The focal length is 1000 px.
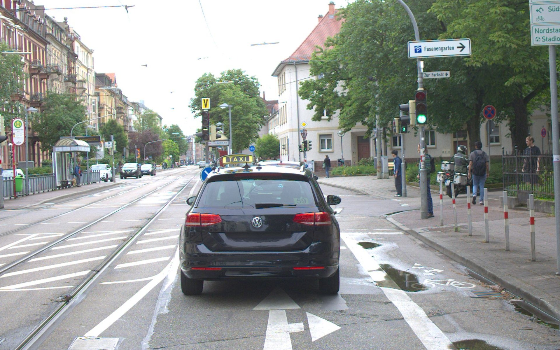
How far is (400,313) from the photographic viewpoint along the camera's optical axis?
1016 cm

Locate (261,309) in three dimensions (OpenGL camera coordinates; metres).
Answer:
(-0.18, -1.43, -10.47)

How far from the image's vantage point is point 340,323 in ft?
31.3

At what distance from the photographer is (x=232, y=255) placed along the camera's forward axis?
33.3 ft

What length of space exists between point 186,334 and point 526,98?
150 ft

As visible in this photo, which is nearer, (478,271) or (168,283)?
(168,283)

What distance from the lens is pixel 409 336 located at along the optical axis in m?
9.05

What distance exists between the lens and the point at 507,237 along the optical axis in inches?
696

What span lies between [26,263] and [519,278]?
7541 millimetres

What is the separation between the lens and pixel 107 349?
326 inches

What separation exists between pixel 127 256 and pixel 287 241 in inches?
263

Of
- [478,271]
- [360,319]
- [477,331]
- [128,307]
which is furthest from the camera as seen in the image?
[478,271]

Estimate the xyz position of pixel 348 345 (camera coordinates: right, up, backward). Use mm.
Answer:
(604, -1470, -8513)

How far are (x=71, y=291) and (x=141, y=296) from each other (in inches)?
39.3

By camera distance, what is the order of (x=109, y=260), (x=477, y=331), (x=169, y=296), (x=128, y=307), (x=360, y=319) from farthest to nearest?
(x=109, y=260), (x=169, y=296), (x=128, y=307), (x=360, y=319), (x=477, y=331)

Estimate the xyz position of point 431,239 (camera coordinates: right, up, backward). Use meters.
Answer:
(2.87, -1.27, -18.72)

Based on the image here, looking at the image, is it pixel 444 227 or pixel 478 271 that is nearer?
pixel 478 271

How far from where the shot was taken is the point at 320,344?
28.1 feet

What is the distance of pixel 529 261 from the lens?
13.8 m

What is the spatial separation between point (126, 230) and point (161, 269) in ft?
26.1

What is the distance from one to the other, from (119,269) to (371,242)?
20.3ft

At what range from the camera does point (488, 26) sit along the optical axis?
30.9 meters
